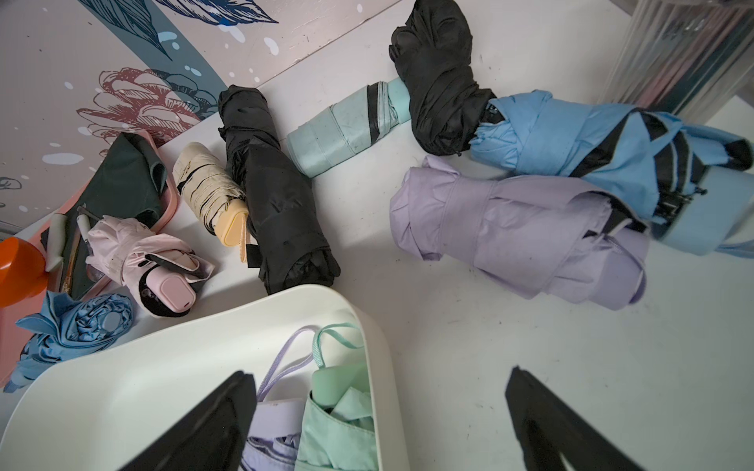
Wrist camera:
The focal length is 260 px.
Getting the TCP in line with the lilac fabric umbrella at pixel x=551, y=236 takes 11.1 cm right and 1.0 cm up.
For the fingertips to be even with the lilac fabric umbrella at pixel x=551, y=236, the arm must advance 9.0 cm.
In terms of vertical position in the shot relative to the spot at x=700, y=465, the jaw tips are further up.
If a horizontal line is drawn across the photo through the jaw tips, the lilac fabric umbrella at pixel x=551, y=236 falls above it.
